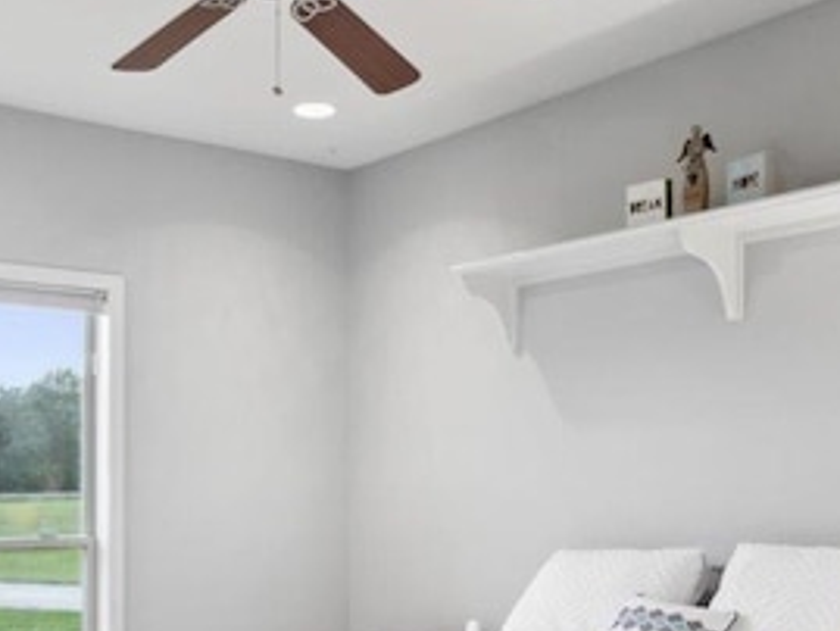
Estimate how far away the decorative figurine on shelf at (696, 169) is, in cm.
371.5
